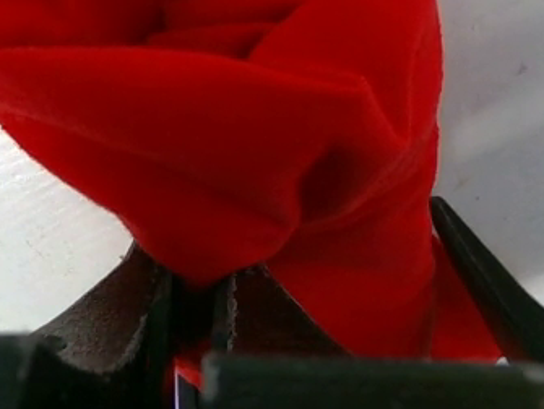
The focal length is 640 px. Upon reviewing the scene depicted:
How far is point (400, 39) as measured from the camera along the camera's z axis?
0.113 m

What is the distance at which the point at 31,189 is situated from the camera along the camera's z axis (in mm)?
165

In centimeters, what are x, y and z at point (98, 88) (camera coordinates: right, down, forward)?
(-2.6, -1.7, 9.3)

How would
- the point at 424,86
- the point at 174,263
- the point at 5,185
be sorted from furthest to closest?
the point at 5,185 → the point at 424,86 → the point at 174,263

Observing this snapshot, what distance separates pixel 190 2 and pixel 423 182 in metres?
0.074

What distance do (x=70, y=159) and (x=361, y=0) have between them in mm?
58

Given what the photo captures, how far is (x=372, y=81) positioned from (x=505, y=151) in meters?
0.097

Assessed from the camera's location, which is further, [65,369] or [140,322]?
[140,322]

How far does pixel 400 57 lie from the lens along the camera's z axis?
0.368 ft

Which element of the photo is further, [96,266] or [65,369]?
[96,266]

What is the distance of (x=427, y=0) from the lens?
0.399ft

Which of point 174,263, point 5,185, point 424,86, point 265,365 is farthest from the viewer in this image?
point 5,185

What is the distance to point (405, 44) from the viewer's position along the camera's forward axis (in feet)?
0.371

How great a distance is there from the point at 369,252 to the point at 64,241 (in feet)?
0.287

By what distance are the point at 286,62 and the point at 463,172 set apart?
0.107 metres

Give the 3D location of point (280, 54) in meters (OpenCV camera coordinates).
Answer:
(0.001, -0.025, 0.105)

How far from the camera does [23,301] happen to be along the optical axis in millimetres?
200

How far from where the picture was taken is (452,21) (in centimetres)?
15.2

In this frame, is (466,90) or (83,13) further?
(466,90)

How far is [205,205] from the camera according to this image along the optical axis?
10.6cm

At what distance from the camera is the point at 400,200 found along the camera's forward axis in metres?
0.154

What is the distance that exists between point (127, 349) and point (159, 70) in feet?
0.137

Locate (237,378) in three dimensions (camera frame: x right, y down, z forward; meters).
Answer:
(-0.002, 0.009, 0.034)
